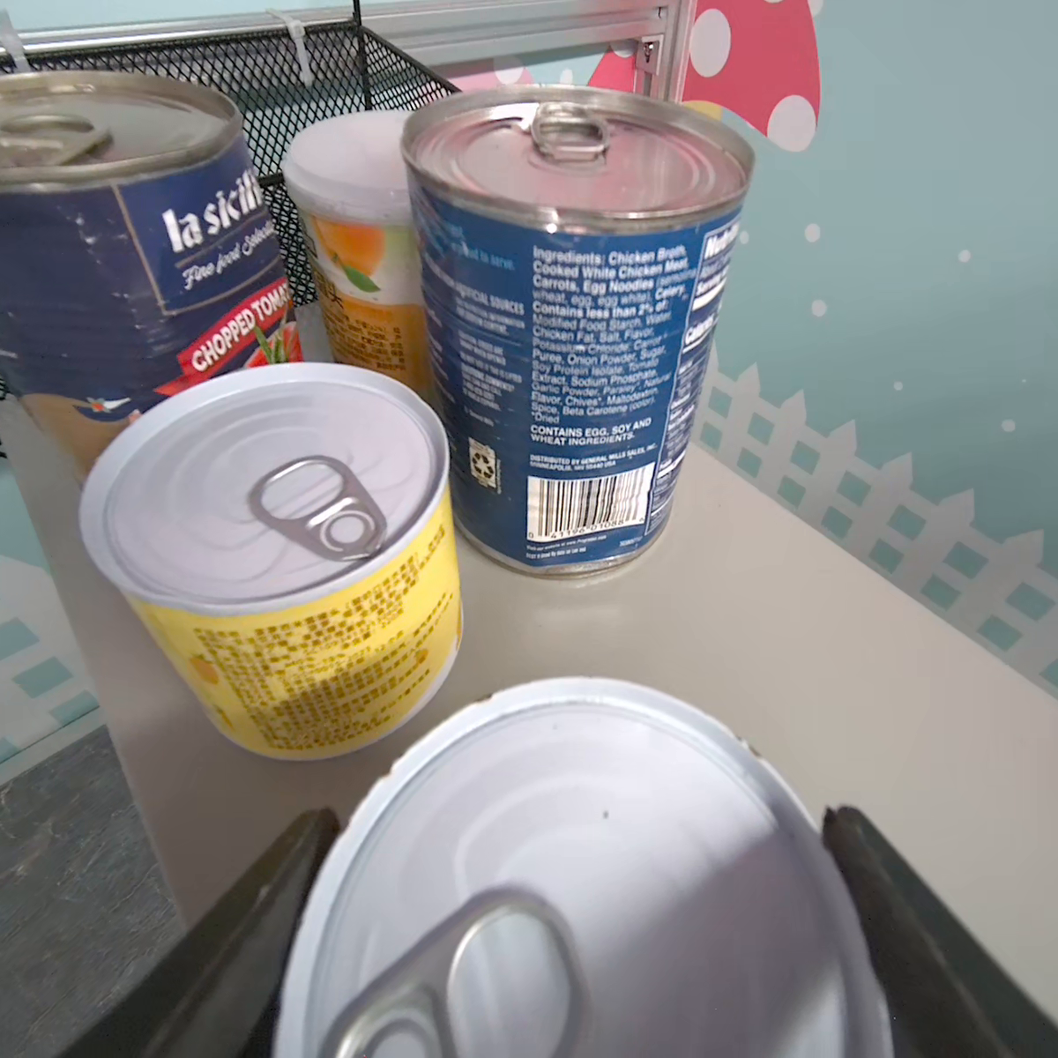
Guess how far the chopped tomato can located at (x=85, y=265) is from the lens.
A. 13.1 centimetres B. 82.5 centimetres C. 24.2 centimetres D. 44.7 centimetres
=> A
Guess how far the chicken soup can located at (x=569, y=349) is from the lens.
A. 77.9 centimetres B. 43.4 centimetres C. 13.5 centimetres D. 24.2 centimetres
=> C
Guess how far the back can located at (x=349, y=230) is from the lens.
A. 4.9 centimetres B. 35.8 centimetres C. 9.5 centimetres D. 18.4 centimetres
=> D
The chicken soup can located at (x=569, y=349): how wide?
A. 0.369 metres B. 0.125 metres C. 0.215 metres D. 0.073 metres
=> D
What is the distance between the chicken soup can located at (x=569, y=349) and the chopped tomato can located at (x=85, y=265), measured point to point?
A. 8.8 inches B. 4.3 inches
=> B
